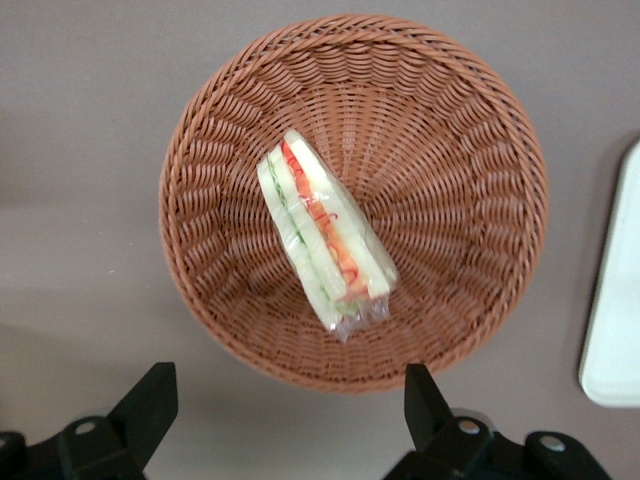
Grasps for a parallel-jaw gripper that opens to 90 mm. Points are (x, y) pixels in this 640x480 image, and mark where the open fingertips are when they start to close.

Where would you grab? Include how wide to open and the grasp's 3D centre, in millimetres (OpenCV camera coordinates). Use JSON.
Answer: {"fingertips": [[286, 292], [381, 217]], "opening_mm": 82, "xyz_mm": [6, 7, 255]}

